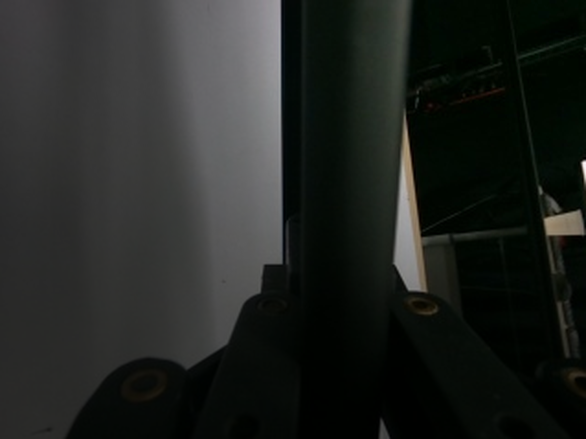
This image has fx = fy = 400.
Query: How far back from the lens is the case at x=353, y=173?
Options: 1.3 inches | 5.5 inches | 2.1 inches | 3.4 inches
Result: 2.1 inches
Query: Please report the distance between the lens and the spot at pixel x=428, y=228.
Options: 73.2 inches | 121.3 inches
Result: 73.2 inches
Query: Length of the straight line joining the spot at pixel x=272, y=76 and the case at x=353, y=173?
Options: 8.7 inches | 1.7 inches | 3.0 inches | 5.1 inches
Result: 8.7 inches
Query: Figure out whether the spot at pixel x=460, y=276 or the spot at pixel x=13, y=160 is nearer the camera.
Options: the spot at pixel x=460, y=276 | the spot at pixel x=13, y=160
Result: the spot at pixel x=13, y=160
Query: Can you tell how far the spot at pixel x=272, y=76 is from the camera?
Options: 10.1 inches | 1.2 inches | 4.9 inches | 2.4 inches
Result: 10.1 inches
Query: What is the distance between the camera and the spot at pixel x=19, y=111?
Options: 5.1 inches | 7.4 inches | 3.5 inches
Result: 5.1 inches
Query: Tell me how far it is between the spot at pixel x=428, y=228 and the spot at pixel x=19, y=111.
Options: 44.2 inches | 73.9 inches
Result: 73.9 inches
